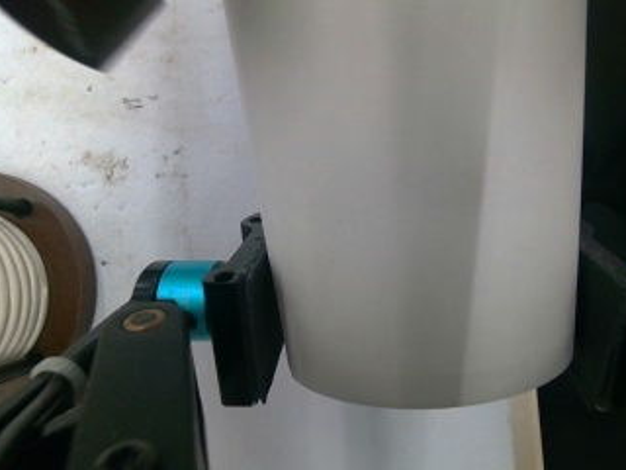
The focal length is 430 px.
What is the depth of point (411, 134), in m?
0.063
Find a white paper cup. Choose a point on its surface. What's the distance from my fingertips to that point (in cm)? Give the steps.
Where the fingertips would meet: pixel (410, 262), depth ≈ 11.4 cm
White paper cup: pixel (419, 196), depth ≈ 6.6 cm
Ahead = object depth − fingertip depth = 6.6 − 11.4 = -4.8 cm
Right of the fingertips ≈ -0.3 cm
Down from the fingertips ≈ -1.3 cm
Total distance = √(ahead² + right² + down²) = √((-4.8)² + (-0.3)² + (-1.3)²) = 5.0 cm
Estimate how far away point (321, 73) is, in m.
0.063
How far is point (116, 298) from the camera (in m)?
0.188
